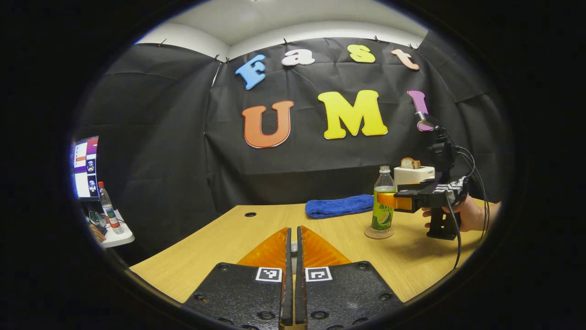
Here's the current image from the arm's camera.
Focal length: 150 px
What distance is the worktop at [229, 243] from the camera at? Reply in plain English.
Along the camera's viewing axis, the worktop at [229, 243] is 35.1 cm out.
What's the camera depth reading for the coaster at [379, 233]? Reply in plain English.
The coaster at [379, 233] lies at roughly 31.7 cm from the camera.
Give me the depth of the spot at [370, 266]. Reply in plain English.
The distance between the camera and the spot at [370, 266] comes out to 6.0 cm.
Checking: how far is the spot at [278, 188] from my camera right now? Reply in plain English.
Along the camera's viewing axis, the spot at [278, 188] is 77.7 cm out.
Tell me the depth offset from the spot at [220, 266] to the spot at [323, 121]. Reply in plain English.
The depth offset of the spot at [323, 121] relative to the spot at [220, 266] is 67.2 cm.
